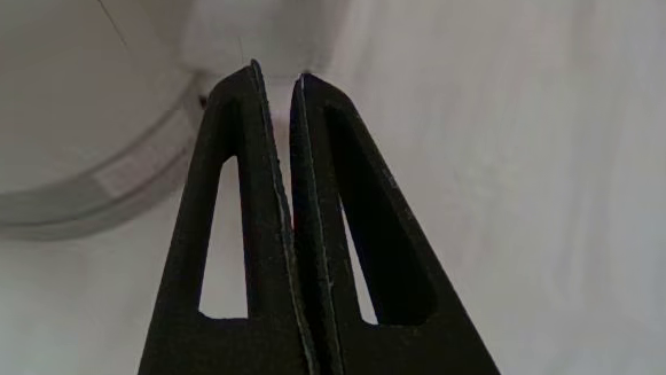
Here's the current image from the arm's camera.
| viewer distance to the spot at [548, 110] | 283 millimeters |
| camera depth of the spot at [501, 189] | 275 millimeters |
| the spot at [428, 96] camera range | 285 millimeters |
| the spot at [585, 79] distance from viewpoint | 287 millimeters |
